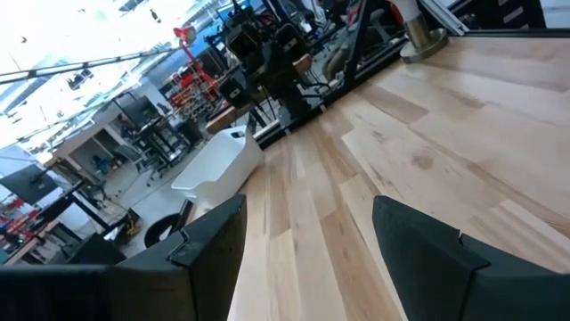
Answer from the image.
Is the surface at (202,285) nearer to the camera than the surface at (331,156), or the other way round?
The surface at (331,156) and the surface at (202,285) differ in depth, and the closer of them is the surface at (202,285).
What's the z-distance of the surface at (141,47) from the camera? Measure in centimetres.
The surface at (141,47) sits 434 centimeters from the camera.
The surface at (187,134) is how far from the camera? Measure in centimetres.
The surface at (187,134) sits 482 centimeters from the camera.
